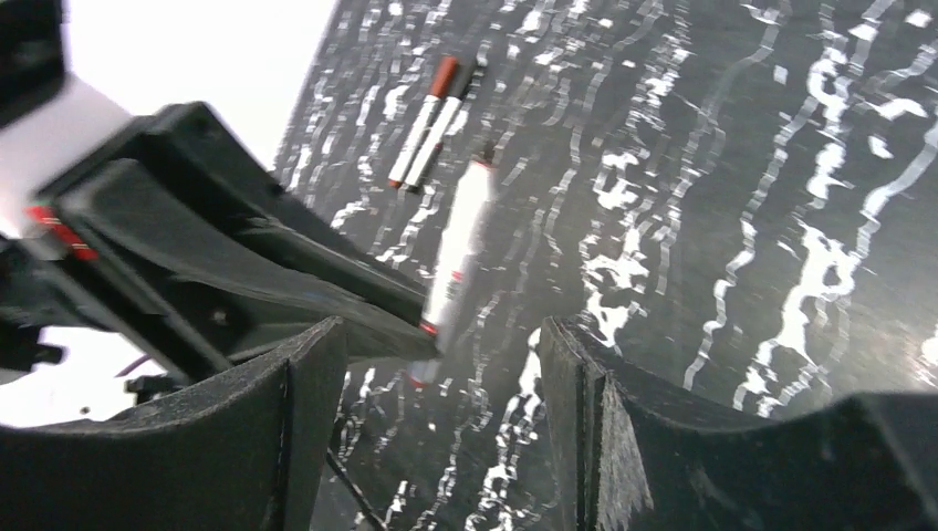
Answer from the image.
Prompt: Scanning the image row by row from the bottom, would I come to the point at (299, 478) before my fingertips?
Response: Yes

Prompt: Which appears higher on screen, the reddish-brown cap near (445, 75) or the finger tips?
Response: The reddish-brown cap near (445, 75)

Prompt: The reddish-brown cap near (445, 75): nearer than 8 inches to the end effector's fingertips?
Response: No

